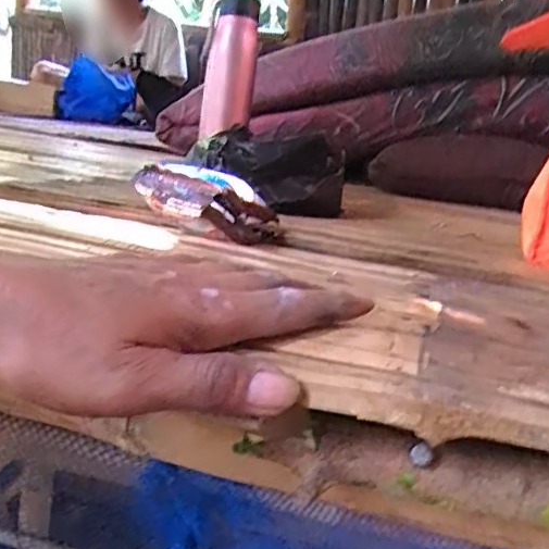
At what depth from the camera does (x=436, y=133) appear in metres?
0.954

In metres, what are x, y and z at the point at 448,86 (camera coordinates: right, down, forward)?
(0.257, -0.278, 0.923)

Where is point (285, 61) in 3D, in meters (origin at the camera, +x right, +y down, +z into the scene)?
(0.017, -0.339, 0.989)

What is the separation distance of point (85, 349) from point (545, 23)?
19.19 inches

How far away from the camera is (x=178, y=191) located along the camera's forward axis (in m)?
0.421

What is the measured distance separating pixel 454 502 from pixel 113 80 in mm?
1993

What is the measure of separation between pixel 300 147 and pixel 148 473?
0.360 meters

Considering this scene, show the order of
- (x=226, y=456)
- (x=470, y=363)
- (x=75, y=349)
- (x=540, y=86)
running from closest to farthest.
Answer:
(x=75, y=349)
(x=470, y=363)
(x=226, y=456)
(x=540, y=86)

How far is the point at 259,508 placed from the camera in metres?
0.329

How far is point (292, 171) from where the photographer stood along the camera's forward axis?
23.88 inches

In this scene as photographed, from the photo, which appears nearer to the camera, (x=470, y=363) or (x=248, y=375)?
(x=248, y=375)

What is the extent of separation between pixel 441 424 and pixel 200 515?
188mm

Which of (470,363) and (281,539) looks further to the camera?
(281,539)

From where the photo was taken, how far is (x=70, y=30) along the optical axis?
258.5cm

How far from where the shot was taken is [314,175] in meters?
0.616

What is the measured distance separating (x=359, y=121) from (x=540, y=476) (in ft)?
2.611

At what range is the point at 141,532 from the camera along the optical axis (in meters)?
0.367

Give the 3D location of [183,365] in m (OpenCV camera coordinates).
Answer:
(-0.031, 0.031, 0.211)

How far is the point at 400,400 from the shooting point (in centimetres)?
21.8

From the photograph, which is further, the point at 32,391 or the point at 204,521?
the point at 204,521

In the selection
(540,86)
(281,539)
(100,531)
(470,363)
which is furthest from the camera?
(540,86)

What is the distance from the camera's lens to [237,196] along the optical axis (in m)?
0.434

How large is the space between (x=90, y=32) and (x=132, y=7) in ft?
0.660
